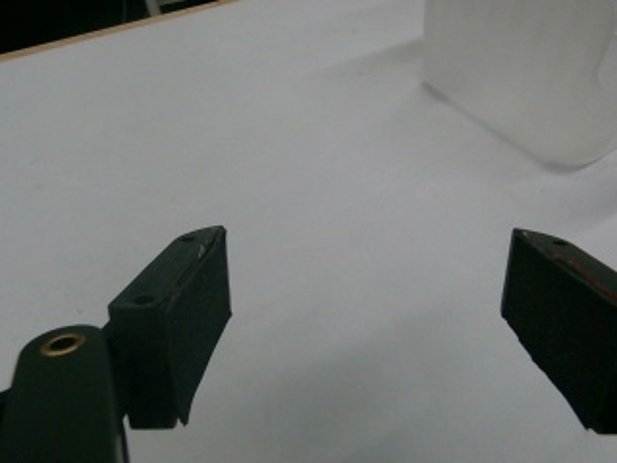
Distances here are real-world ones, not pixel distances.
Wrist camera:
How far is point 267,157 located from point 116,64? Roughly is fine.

176 millimetres.

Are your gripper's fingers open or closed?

Open

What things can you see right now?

Two dark gripper fingers, a pale tabletop, a whitish translucent object

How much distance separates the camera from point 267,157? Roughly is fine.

250 millimetres.

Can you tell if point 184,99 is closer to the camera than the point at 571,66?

Nope.

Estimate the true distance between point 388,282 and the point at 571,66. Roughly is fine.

131 millimetres.

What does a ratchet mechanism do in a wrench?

Lets it turn a fastener one way while swinging back freely

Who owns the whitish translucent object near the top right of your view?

I can't tell who owns it from a photo.

